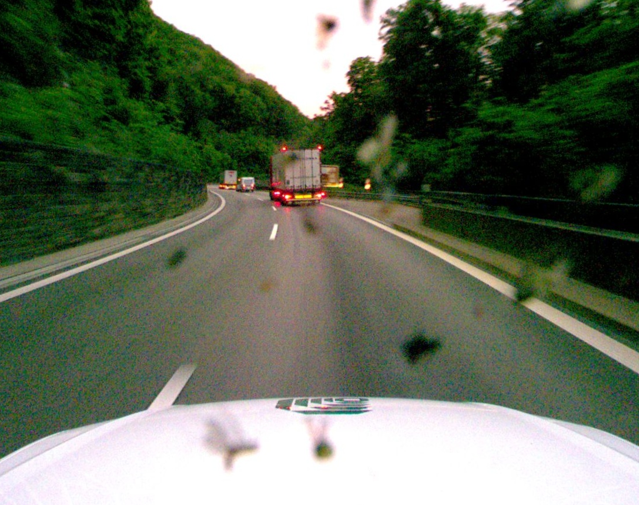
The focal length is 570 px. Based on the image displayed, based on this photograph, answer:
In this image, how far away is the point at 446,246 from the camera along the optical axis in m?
12.7

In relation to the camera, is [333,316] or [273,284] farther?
[273,284]

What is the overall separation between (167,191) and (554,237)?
796 inches

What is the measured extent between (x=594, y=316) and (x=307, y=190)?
31.8 meters

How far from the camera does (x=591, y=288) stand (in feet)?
24.4

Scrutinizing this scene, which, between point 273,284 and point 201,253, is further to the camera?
point 201,253

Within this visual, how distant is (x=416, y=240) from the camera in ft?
48.6

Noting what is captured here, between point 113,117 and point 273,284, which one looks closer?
point 273,284

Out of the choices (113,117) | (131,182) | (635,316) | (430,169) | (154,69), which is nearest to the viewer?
(635,316)

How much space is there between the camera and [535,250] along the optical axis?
9568 mm

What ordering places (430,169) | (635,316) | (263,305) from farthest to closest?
1. (430,169)
2. (263,305)
3. (635,316)

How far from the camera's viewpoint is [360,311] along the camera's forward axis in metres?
6.89

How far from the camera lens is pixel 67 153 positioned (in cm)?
1441

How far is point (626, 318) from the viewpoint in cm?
579

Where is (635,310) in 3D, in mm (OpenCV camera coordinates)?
(3322, 580, 6116)

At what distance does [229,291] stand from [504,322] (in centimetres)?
386

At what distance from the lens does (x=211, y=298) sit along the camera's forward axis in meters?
7.88

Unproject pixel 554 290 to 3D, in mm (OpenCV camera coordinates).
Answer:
(2976, 447, 7326)

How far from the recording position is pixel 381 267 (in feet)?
33.5

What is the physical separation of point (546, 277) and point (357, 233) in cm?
953

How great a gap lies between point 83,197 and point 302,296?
32.5ft

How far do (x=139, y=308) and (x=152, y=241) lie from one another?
9.55 metres

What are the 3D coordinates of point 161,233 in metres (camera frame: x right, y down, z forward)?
(-5.40, -0.71, 19.74)
